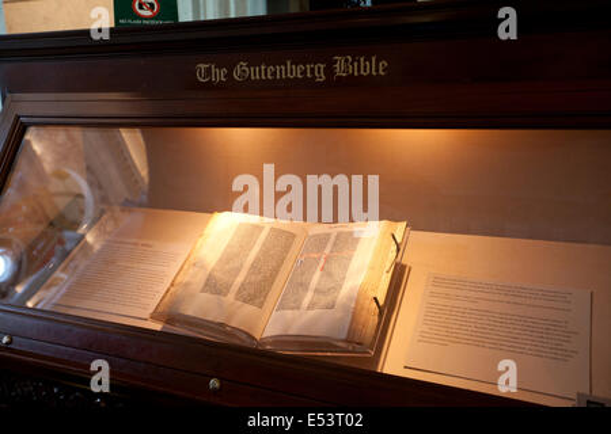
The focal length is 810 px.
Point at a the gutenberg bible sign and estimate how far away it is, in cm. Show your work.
Position in the image: (293, 69)
Opposite edges: (196, 73), (387, 67)
Span in pixels = √((387 - 196)² + (73 - 67)²) = 191 px
True span ≈ 54.0 cm
Depth = focal length · true span / span in pixels = 810 · 54.0 / 191 = 229.0 cm
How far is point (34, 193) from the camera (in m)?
2.705
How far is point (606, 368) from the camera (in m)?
1.946
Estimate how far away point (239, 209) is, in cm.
264.5
